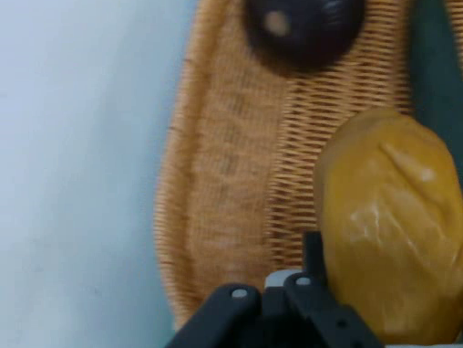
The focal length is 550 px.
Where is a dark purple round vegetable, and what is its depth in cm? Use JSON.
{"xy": [303, 16], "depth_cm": 34.3}
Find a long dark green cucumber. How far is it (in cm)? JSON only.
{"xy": [443, 79], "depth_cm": 33.0}
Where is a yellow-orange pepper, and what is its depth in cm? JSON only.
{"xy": [396, 226], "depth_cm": 15.1}
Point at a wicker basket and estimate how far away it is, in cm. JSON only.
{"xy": [238, 170], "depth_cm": 36.9}
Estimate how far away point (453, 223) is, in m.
0.155
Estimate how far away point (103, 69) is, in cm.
45.4
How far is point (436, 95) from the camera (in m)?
0.325
